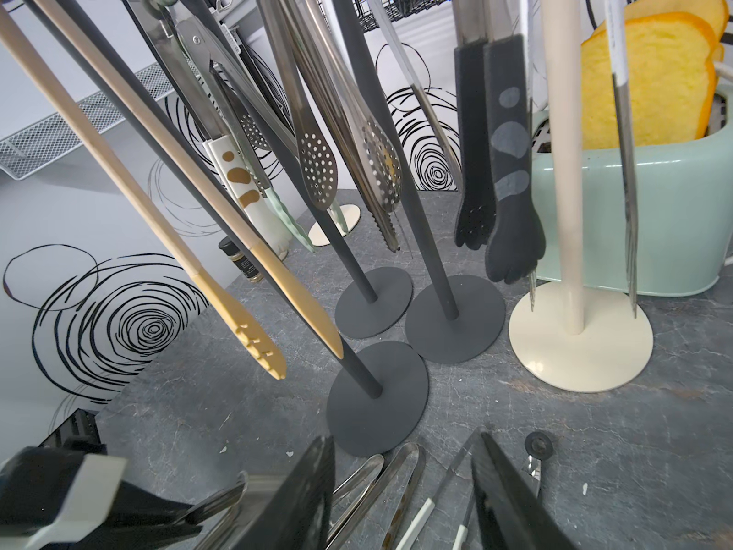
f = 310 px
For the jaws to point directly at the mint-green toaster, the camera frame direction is up.
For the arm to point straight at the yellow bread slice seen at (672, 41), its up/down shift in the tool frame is 13.1 centimetres up.
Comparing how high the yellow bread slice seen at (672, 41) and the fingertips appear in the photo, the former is higher.
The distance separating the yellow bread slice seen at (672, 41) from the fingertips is 32.7 centimetres.
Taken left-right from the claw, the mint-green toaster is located 22.8 centimetres right.
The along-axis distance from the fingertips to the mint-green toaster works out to 18.7 centimetres.
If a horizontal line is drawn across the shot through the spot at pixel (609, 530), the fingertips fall above it.
